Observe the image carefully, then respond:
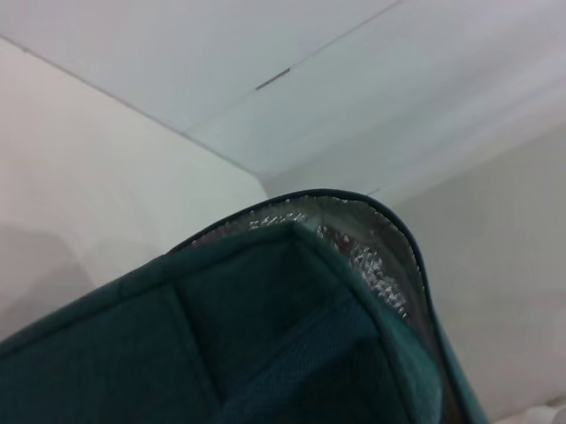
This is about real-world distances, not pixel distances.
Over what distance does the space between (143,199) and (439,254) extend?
4.223ft

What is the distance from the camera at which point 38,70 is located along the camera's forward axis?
16.02 inches

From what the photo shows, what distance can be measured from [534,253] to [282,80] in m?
1.221

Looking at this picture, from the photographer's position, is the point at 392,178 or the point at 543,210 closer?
the point at 392,178

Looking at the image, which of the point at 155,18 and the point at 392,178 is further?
the point at 392,178

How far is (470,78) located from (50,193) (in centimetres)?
70.1

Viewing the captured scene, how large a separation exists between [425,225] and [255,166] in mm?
938

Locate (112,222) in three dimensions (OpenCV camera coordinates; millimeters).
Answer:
(-124, 6, 408)

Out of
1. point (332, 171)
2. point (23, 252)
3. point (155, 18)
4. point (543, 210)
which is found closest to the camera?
point (23, 252)

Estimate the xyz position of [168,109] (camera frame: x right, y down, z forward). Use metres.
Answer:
(-0.112, -0.108, 0.557)

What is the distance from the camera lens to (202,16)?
44.6 cm

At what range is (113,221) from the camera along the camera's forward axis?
1.346 ft

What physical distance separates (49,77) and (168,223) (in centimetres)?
15.6

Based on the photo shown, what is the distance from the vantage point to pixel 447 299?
1.600 meters

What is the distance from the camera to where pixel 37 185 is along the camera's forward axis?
345 mm

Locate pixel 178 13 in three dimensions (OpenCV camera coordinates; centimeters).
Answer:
(-7.9, -16.0, 43.1)

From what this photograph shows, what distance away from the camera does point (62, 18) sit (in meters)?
0.384

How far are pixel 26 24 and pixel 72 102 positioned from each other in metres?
0.070

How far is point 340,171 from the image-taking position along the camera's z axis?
102.4cm

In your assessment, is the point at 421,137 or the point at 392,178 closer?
the point at 421,137

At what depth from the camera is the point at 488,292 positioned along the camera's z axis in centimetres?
157.7

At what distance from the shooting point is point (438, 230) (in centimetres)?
160.3

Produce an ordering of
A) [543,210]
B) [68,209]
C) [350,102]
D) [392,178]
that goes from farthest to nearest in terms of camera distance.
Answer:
[543,210] > [392,178] > [350,102] > [68,209]
